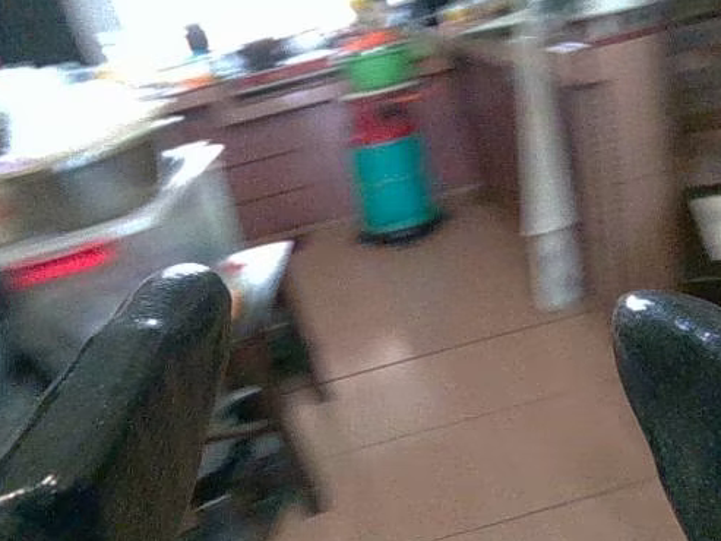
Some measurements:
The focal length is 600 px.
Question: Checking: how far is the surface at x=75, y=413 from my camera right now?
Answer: 6.3 cm.

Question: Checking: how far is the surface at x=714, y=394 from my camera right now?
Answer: 7.2 cm.

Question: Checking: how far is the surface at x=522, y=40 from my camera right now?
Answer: 115.0 cm.

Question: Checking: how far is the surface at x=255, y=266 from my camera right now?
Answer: 115.8 cm.

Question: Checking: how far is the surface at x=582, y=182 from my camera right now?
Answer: 118.8 cm.

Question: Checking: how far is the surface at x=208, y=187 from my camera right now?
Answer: 110.5 cm.

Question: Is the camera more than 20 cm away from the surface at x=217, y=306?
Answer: No.

